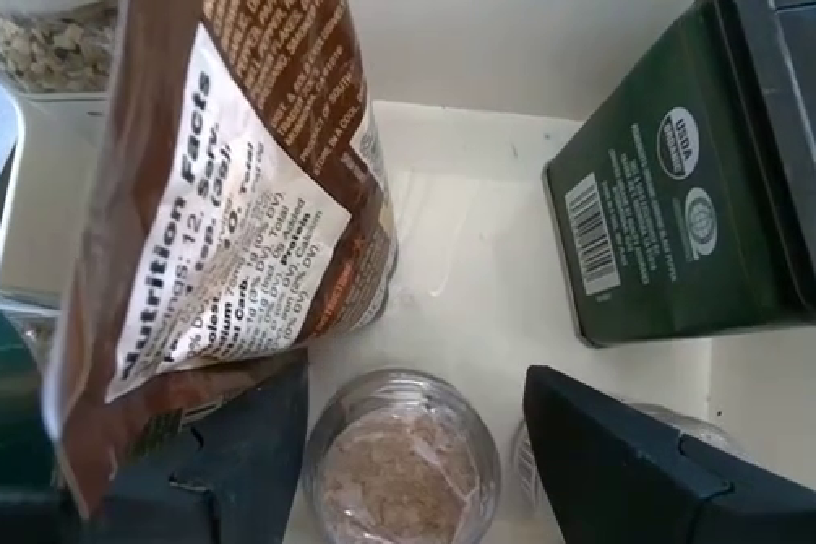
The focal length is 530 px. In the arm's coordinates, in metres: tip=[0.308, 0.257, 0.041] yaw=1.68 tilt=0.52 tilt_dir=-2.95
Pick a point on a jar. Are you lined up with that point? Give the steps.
Jar: pixel (401, 470)
Going straight down, the gripper lands at: (415, 387)
Gap right in the image: about -0.003 m
Gap up in the image: about -0.015 m
Image right, in the arm's axes = (cos(yaw), sin(yaw)) = (cos(1.68), sin(1.68)) = (-0.109, 0.994)
Image up, in the arm's axes = (-sin(yaw), cos(yaw)) = (-0.994, -0.109)
Move = gap right * image right + gap up * image up = -0.003 * (-0.109, 0.994) + (-0.015) * (-0.994, -0.109) = (0.015, -0.001) m
Target = tip + move = (0.308, 0.257) + (0.015, -0.001) = (0.323, 0.256) m
Distance to move = sqrt(0.015^2 + (-0.001)^2) = 0.015 m
Lined up (within 0.02 m)? 0.015 < 0.02, so yes
